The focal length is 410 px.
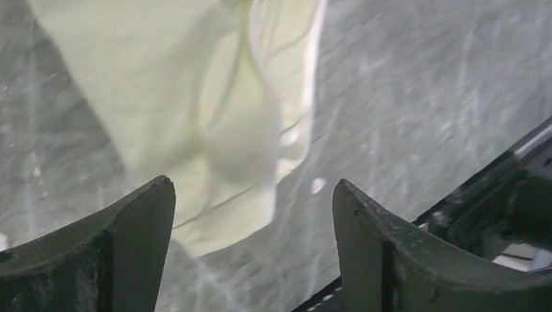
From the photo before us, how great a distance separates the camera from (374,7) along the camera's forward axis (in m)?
0.259

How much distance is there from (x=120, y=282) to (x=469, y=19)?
12.42 inches

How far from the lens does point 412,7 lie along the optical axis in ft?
0.909

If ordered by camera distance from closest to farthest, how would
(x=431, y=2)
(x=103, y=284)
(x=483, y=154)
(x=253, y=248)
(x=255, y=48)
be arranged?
(x=103, y=284) → (x=255, y=48) → (x=253, y=248) → (x=431, y=2) → (x=483, y=154)

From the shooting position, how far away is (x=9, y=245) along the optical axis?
17.6cm

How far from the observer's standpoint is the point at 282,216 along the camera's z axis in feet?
0.830

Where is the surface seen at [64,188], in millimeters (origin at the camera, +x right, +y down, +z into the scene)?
(-96, 15, 183)

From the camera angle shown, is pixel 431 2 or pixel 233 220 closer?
pixel 233 220

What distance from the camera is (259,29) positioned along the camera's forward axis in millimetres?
219

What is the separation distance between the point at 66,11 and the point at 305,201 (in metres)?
0.168

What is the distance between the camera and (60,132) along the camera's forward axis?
178 millimetres

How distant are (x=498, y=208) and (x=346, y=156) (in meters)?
0.185

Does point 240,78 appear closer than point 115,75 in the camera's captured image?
No

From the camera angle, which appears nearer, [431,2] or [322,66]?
[322,66]

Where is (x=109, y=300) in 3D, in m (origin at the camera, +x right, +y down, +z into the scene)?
(-0.036, 0.031, 0.089)

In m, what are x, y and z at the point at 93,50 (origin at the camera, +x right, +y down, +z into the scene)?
(-0.079, -0.046, 0.173)

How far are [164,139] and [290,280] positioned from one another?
12.6cm

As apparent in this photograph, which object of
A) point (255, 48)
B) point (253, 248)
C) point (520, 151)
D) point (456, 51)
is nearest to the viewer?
point (255, 48)

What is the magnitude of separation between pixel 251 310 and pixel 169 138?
12.2cm

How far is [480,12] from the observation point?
31.8 cm

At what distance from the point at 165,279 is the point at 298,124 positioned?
114 millimetres

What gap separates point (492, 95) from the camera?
34.9cm

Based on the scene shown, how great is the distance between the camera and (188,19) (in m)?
0.195
